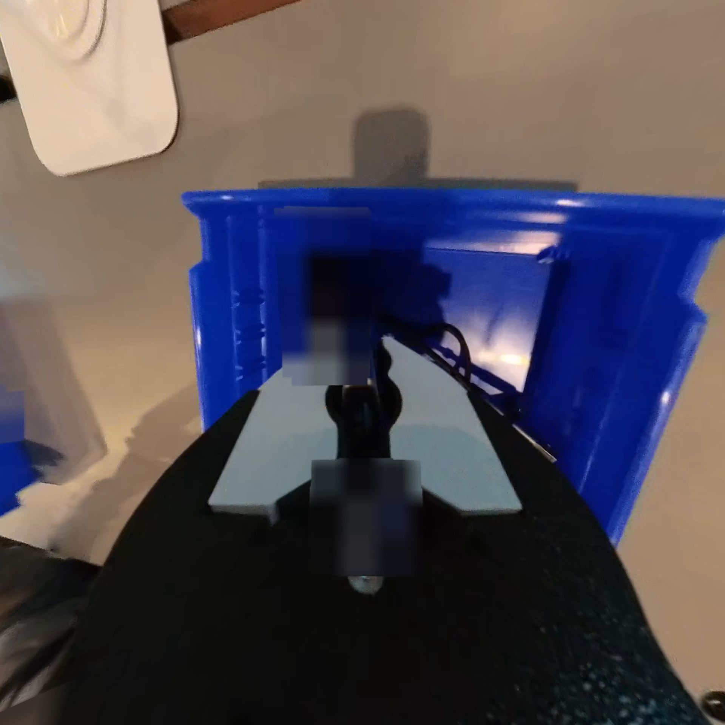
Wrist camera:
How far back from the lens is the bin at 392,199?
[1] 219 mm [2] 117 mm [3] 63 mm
2
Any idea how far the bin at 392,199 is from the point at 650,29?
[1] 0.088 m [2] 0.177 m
2
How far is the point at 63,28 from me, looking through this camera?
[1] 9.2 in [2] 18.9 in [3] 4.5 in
1
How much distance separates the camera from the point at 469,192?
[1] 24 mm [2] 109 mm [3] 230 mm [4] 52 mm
2
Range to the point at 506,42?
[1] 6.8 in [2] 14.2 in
1
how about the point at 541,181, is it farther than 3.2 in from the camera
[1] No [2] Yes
2
